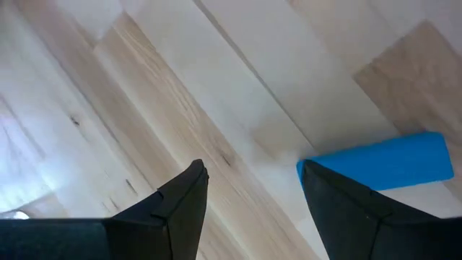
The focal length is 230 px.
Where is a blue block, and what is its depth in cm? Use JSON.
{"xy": [406, 161], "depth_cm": 12.6}
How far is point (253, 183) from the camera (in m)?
0.165
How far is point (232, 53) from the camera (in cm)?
15.7
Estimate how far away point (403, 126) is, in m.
0.134
